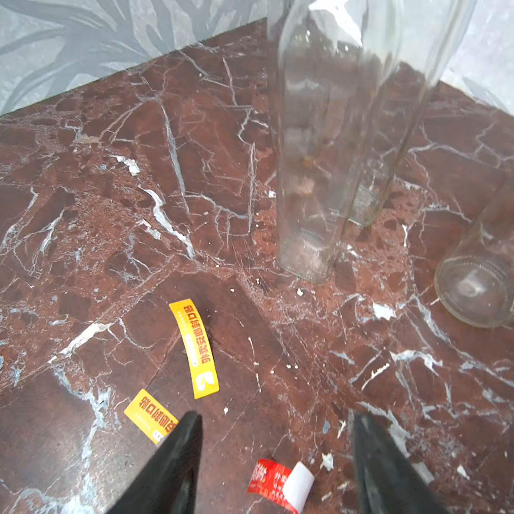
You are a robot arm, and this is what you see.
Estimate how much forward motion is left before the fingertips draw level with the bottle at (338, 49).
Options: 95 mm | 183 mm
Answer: 95 mm
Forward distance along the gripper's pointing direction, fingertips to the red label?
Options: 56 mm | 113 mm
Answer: 56 mm
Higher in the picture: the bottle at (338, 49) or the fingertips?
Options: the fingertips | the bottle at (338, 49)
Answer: the bottle at (338, 49)
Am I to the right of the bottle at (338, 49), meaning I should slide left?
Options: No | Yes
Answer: No
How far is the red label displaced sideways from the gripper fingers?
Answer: 6 mm left
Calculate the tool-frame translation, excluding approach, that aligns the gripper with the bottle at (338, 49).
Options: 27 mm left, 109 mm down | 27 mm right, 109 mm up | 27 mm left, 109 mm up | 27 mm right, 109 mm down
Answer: 27 mm right, 109 mm up
